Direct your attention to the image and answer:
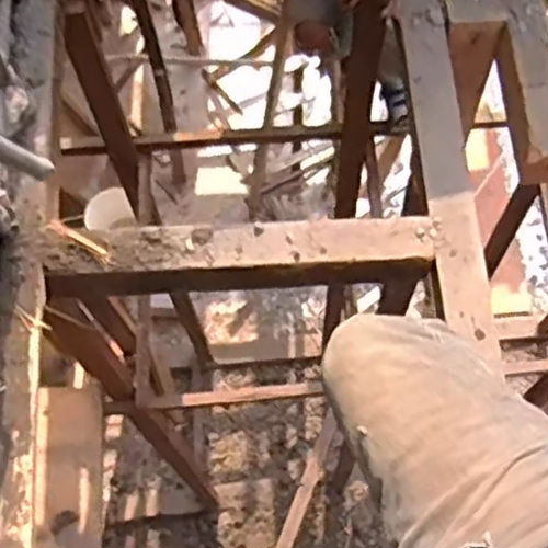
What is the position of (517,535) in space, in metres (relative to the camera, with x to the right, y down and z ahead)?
(0.184, 0.198, 0.539)

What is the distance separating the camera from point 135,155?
81.05 inches

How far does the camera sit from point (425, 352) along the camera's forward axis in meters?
0.684

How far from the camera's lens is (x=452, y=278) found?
767 mm

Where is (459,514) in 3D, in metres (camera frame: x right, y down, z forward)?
(0.145, 0.188, 0.562)

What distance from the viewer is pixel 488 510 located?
0.557 m

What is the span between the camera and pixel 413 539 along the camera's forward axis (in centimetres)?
58.7

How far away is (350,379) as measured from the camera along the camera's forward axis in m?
0.692

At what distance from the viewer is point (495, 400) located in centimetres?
62.6

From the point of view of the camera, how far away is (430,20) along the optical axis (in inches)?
35.00

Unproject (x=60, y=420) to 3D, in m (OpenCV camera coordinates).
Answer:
(-0.480, 0.340, 1.734)

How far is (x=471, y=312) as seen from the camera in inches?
29.49

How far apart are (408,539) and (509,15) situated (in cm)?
61.0
